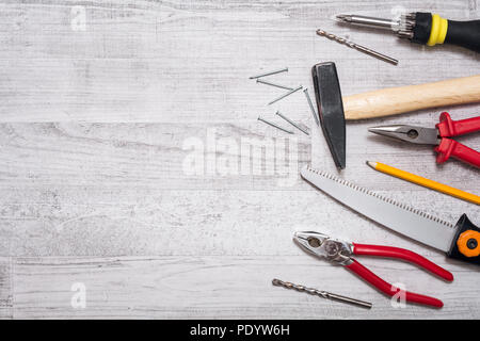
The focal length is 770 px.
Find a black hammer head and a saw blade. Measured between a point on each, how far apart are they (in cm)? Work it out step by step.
Black hammer head: at (331, 109), depth: about 74.4 cm
Saw blade: at (385, 210), depth: about 75.2 cm
Offset in the image plane: about 11.2 cm
Depth offset = 75.2 - 74.4 = 0.8 cm
Distance = sqrt(offset in the image plane^2 + depth offset^2) = sqrt(11.2^2 + 0.8^2) = 11.2 cm
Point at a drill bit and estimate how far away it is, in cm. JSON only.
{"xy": [321, 293], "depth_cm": 75.5}
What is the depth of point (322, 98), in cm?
74.6
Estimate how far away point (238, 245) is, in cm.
76.2
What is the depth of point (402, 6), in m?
0.77
